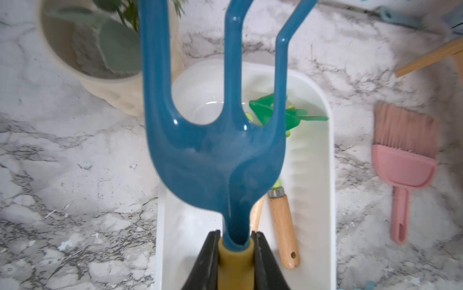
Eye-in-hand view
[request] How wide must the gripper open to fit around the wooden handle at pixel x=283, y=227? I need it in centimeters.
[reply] 2.2
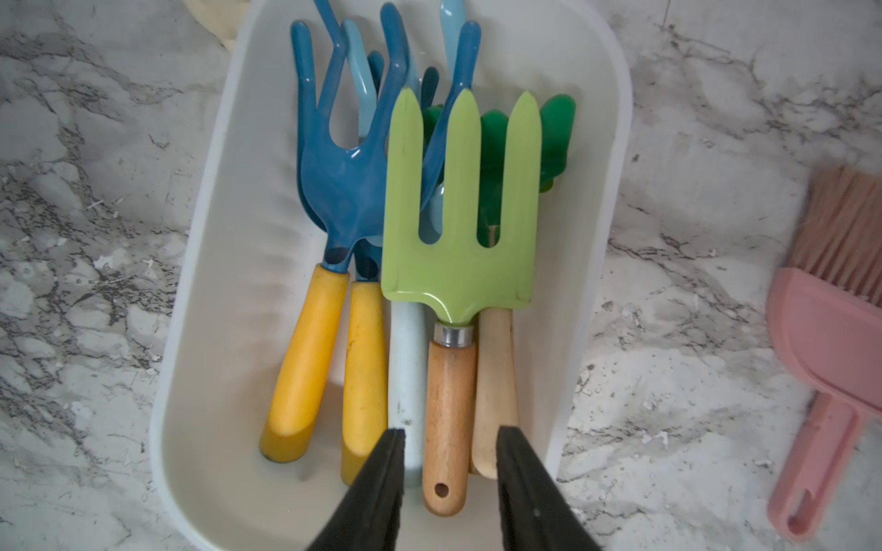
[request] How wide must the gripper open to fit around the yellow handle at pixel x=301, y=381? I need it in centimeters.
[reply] 2.1
